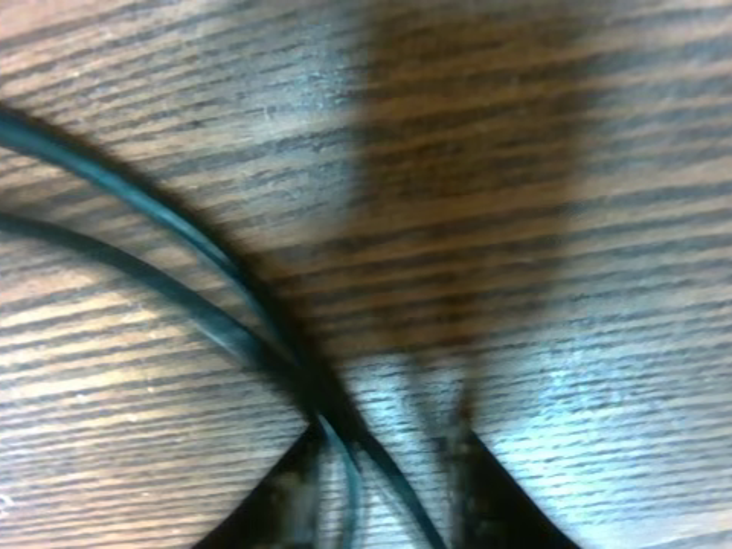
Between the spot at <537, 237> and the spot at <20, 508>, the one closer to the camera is the spot at <537, 237>.
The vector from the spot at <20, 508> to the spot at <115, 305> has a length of six centimetres.
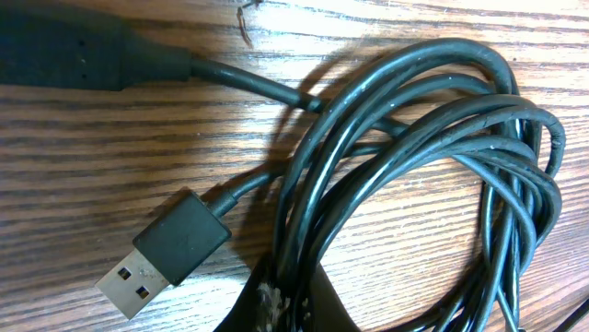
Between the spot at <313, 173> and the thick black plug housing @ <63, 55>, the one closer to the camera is the thick black plug housing @ <63, 55>.
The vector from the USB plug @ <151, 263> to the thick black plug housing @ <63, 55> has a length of five centimetres.
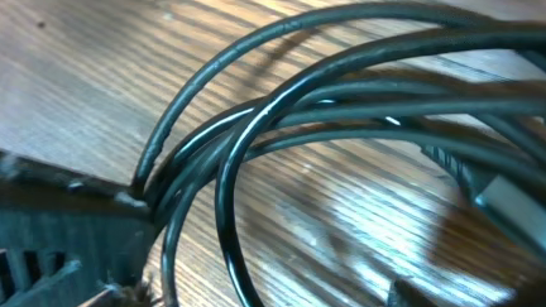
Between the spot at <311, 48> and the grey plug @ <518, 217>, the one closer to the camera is the grey plug @ <518, 217>.
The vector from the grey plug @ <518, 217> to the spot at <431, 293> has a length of three centimetres.
